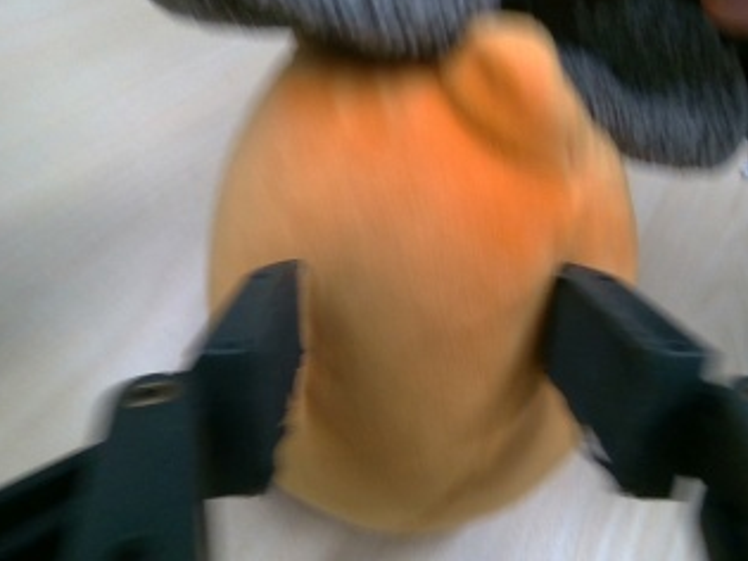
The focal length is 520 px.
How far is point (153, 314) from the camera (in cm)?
19.6
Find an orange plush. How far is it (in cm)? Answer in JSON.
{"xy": [426, 174], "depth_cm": 10.7}
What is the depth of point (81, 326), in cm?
18.9
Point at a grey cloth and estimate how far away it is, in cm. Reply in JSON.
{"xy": [649, 62], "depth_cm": 13.3}
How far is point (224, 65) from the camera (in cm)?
30.5
